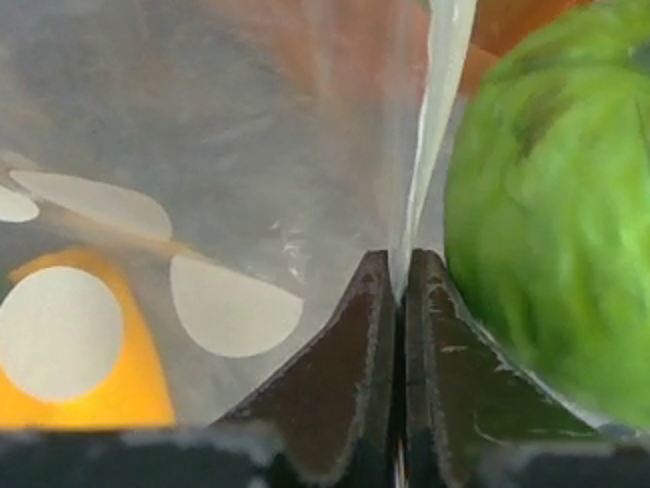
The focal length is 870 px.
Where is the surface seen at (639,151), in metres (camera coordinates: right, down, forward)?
(0.039, -0.011, 0.103)

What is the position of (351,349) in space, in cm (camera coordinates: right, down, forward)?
(0.3, 1.2, 10.1)

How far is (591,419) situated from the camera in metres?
0.119

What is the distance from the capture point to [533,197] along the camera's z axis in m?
0.111

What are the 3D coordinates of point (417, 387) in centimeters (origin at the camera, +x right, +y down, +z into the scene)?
(1.0, 1.5, 9.1)

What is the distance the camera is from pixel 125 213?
275mm

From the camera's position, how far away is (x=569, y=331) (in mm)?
111

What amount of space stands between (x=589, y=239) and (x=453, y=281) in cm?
2.8

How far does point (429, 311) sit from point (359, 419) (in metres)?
0.034

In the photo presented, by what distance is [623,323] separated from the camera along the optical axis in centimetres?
10.5

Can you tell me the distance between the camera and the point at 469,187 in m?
0.123

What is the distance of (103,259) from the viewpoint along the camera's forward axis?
0.275 m

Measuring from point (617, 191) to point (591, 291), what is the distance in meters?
0.013

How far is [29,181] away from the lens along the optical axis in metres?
0.280

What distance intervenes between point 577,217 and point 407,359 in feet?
0.090

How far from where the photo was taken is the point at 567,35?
0.398ft
